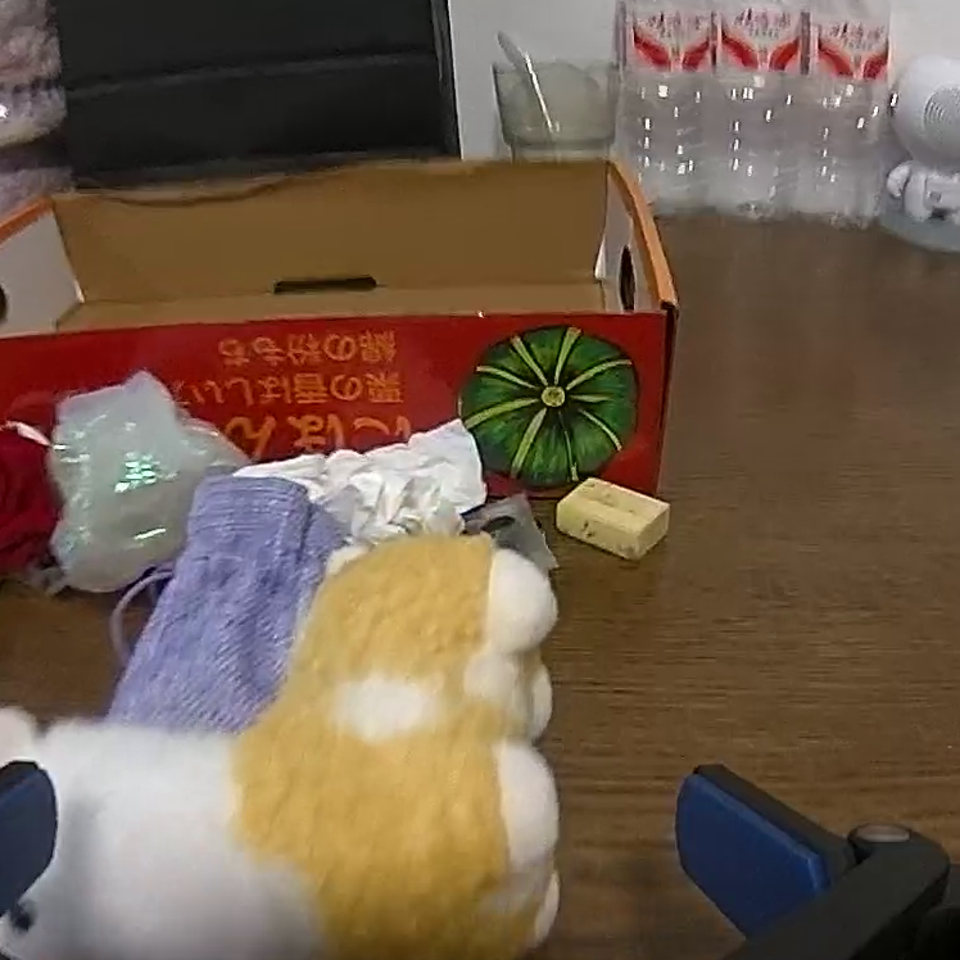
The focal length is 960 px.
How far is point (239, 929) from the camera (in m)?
0.158
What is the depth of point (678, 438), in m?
0.368
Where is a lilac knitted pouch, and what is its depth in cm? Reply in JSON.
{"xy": [213, 648], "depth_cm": 23.5}
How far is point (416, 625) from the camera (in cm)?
19.1
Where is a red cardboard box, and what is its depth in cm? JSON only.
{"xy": [463, 289], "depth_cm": 52.1}
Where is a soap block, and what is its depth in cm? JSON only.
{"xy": [620, 520], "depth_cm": 30.1}
